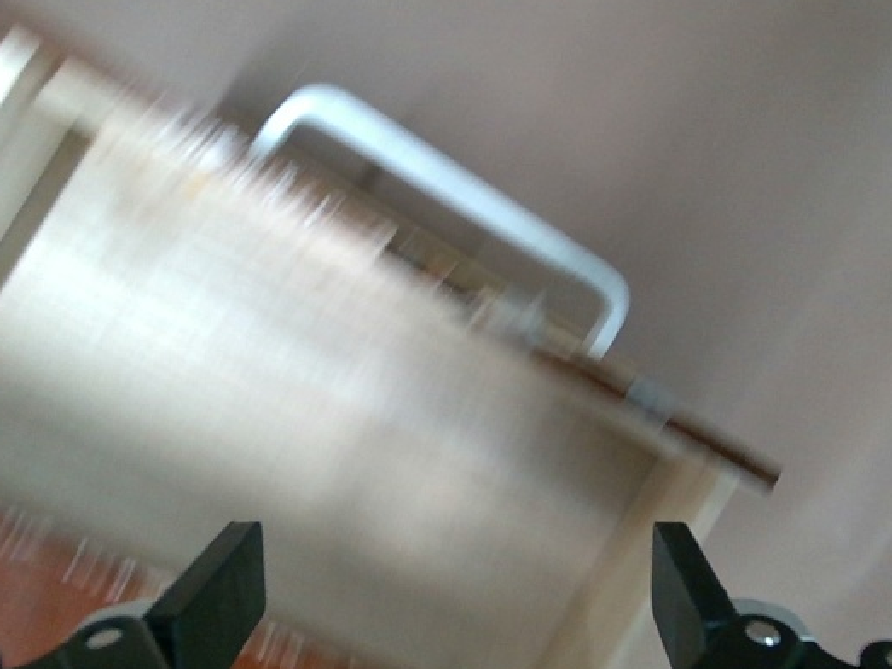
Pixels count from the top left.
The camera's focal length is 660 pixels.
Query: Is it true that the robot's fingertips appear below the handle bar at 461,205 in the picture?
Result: yes
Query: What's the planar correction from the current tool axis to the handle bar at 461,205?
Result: left: 1.4 centimeters / up: 9.2 centimeters
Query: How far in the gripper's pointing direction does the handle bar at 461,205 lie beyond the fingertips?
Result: approximately 26.2 centimeters
